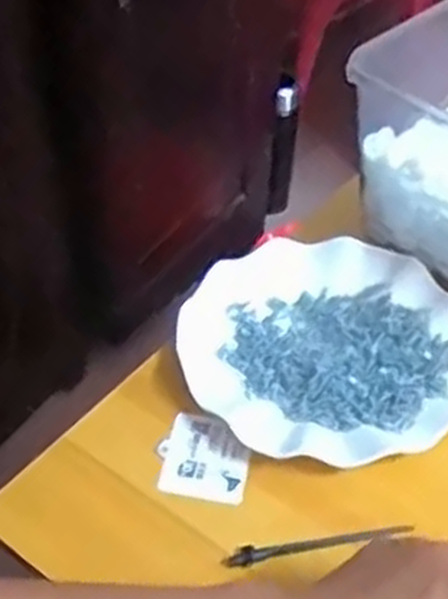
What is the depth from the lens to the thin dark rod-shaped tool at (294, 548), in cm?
48.6
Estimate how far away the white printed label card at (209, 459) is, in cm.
53.2
